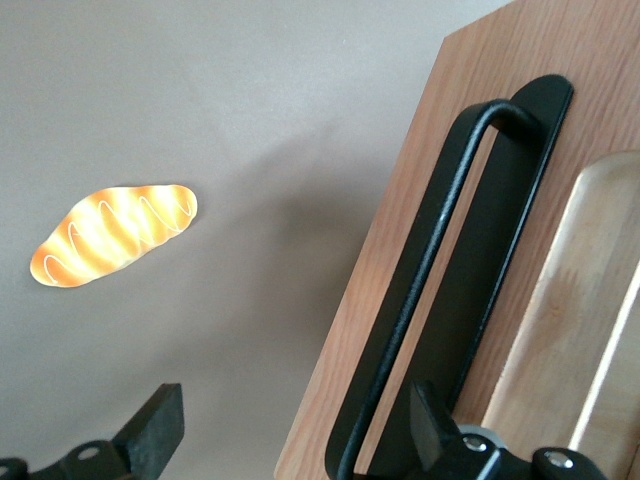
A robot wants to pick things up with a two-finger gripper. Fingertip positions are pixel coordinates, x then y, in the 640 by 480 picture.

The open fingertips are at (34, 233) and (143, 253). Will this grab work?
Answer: No

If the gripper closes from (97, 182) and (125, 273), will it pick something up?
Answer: Yes

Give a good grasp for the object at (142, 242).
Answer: [[82, 183], [146, 267]]

